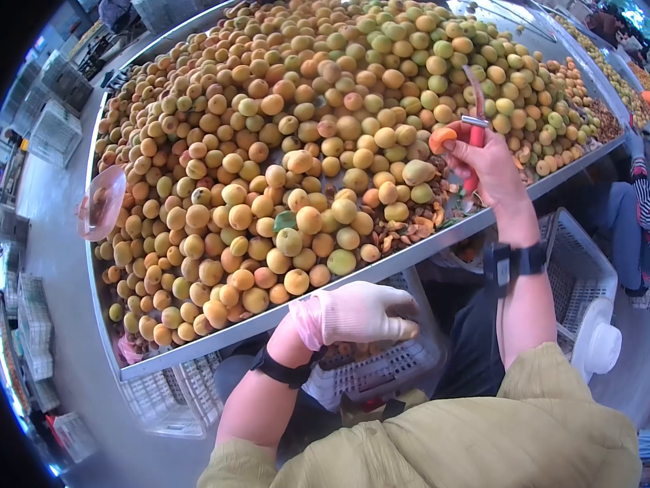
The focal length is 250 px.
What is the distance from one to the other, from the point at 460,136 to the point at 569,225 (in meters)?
0.712

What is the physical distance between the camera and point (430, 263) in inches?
28.38

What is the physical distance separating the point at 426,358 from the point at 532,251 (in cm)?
42.9

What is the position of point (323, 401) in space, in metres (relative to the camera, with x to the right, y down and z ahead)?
(-0.015, 0.395, 0.542)

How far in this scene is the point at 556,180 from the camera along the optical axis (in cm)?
35.6

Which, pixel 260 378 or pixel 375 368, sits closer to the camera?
pixel 260 378

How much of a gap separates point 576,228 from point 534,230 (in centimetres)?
68.5

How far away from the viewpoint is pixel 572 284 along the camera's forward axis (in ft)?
2.346

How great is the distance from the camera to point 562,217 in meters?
0.520

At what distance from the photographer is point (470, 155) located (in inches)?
9.62

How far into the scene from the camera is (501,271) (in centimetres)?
23.5

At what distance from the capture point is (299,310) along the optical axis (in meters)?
0.256

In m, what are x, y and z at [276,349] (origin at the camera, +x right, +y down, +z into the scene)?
(-0.055, 0.113, 0.251)

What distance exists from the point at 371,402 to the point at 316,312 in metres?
0.362

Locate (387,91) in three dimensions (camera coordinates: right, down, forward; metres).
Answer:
(0.121, -0.321, 0.440)

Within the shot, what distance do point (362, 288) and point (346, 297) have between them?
2.5cm

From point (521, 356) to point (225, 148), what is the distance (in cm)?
57.8

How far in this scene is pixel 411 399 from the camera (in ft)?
1.377

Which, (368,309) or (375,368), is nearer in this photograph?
(368,309)

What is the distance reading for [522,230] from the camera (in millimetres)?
230
